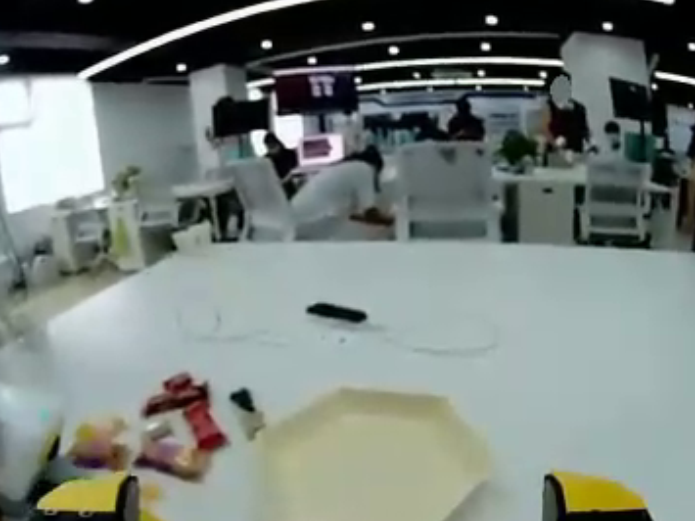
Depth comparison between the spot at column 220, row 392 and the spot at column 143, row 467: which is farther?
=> the spot at column 220, row 392
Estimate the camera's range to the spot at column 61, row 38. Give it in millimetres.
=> 3271mm
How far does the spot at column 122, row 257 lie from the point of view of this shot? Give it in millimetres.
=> 3916mm
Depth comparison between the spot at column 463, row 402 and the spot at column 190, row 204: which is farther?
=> the spot at column 190, row 204
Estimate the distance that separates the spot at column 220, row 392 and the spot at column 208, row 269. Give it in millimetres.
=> 617mm
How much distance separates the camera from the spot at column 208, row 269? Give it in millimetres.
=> 1066mm
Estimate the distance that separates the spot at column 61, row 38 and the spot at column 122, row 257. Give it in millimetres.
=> 2646mm
